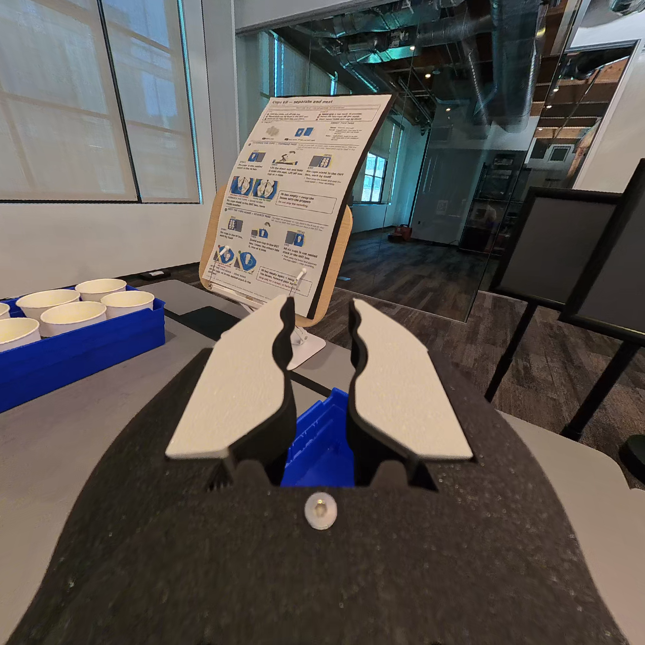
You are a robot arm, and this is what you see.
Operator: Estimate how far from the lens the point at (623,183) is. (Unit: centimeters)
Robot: Estimated at 263.5 cm.
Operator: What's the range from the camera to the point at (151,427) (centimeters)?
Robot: Close to 6.6 cm.
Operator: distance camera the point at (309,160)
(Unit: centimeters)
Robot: About 50.2 cm.
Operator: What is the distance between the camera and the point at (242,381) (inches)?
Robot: Somewhere near 3.1 in.
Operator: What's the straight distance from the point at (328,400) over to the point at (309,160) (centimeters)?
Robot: Best guess: 43.0 cm.
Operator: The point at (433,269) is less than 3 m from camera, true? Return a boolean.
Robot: False
